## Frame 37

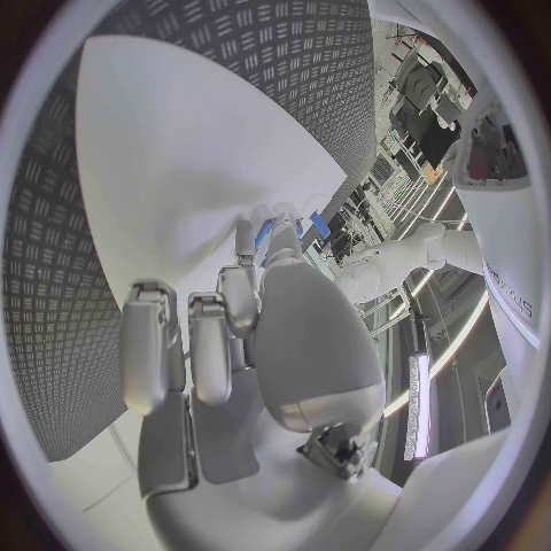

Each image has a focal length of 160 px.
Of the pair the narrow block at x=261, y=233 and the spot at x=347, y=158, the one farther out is the spot at x=347, y=158.
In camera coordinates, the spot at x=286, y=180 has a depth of 143 mm.
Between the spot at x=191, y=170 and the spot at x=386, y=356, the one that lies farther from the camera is the spot at x=386, y=356.
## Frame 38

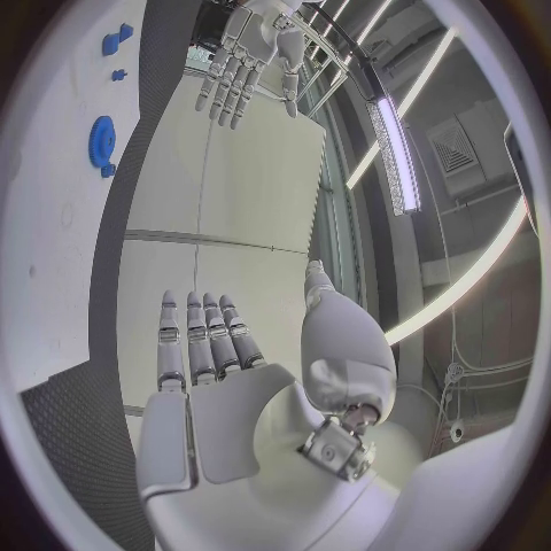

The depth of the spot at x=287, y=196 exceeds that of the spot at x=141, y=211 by 418 mm.
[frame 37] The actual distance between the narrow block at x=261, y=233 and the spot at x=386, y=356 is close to 2914 mm.
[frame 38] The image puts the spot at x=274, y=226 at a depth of 1069 mm.
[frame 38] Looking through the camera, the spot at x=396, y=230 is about 1701 mm away.
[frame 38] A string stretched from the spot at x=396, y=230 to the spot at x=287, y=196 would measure 1750 mm.
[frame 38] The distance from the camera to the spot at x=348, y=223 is 2022 mm.
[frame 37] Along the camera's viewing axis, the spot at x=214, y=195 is 92 mm out.
